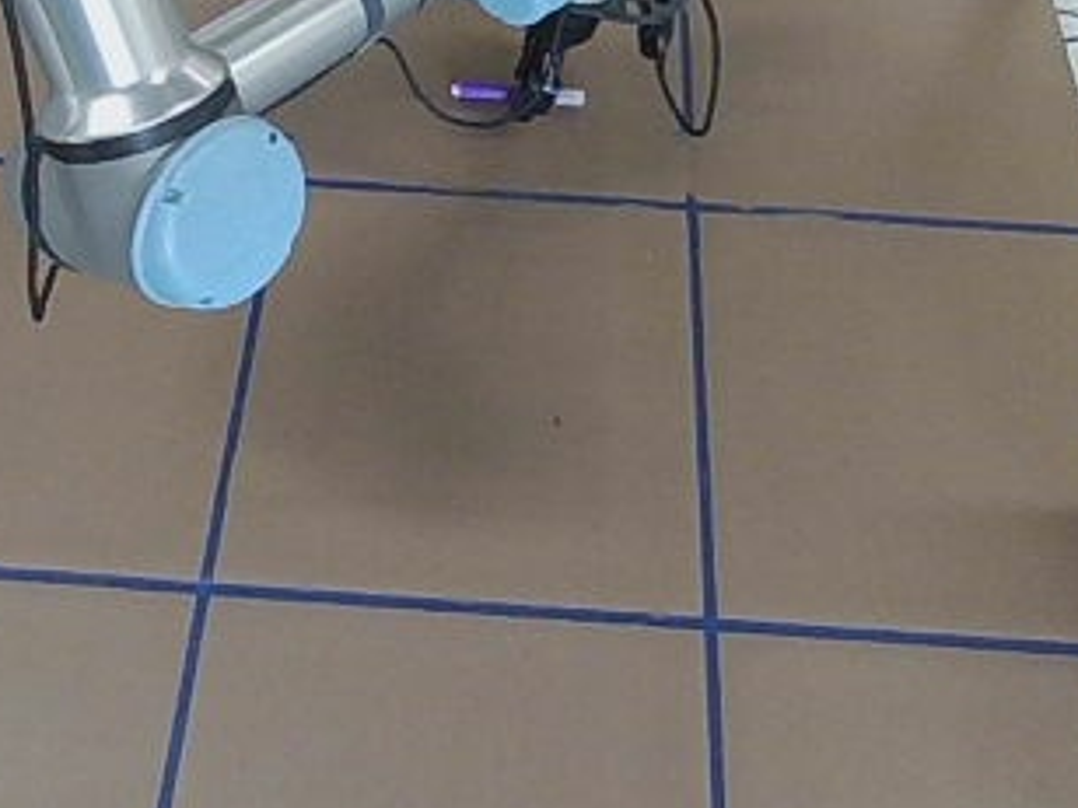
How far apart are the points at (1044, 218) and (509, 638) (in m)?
0.654
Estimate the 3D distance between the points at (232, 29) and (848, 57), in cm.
70.1
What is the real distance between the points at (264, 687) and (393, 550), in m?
0.144
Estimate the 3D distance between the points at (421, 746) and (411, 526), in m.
0.171
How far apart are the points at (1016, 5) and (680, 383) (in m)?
0.616
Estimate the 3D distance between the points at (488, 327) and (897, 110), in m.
0.491
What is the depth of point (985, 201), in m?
1.240
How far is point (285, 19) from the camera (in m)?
0.968
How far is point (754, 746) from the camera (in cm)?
95.4
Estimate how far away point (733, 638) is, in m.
1.002
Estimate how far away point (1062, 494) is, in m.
1.071
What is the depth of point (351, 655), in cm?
99.3
